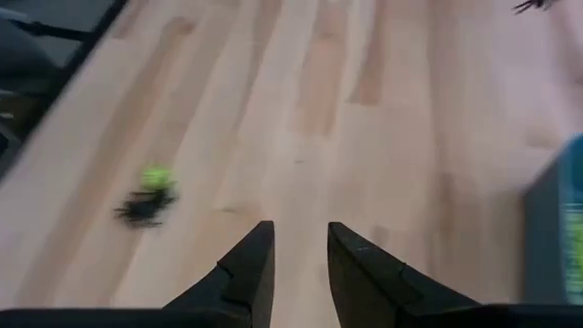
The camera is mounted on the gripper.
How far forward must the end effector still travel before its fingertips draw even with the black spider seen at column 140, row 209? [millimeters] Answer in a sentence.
The remaining forward travel before the fingers are even with the black spider seen at column 140, row 209 is 151 mm.
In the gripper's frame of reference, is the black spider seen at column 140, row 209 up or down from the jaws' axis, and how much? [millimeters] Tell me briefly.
It's 58 mm down in the gripper's frame.
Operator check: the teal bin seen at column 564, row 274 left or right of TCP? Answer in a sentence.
To line up with the teal bin seen at column 564, row 274, the gripper must shift right.
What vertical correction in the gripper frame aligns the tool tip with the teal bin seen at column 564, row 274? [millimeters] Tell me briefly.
It's 62 mm down.
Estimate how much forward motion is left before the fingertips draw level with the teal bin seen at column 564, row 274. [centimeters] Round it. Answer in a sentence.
Only counting the approach direction, the teal bin seen at column 564, row 274 is forward of the fingertip plane by 7 cm.
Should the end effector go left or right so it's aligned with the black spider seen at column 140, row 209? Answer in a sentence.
The black spider seen at column 140, row 209 lies to the gripper's left.
